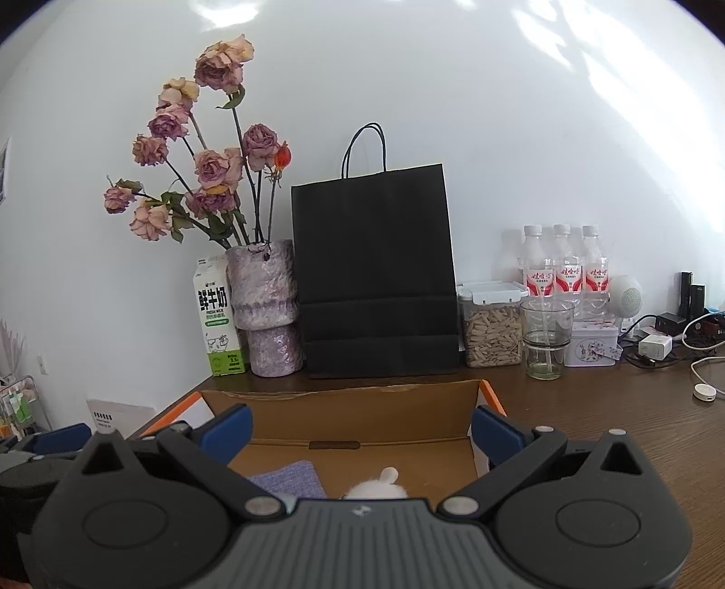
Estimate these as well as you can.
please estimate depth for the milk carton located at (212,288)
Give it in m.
0.590 m

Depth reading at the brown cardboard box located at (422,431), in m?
0.345 m

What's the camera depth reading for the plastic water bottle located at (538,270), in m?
0.514 m

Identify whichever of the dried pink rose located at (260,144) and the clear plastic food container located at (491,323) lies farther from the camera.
the clear plastic food container

